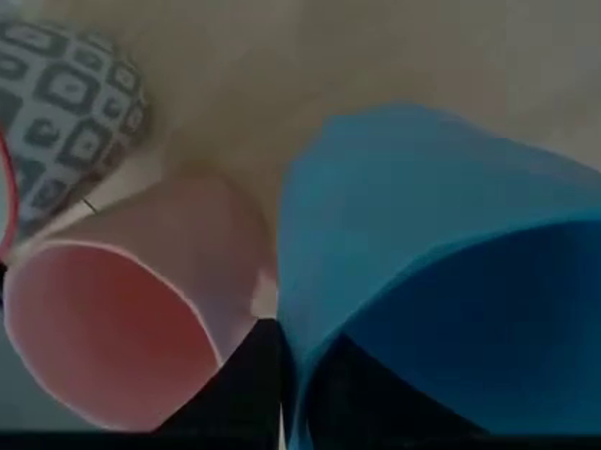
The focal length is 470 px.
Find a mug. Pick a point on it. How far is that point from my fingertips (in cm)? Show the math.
Where the fingertips would meet: pixel (300, 344), depth ~ 11.0 cm
Mug: pixel (130, 292), depth ~ 20.4 cm
Forward = object depth - fingertip depth = 20.4 - 11.0 = 9.4 cm
Right of the fingertips ~ -6.6 cm
Down from the fingertips ~ -0.6 cm
Distance = sqrt(forward**2 + right**2 + down**2) = sqrt(9.4**2 + (-6.6)**2 + (-0.6)**2) = 11.5 cm
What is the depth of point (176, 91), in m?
0.206
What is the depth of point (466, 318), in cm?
14.8
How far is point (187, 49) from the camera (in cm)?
19.6
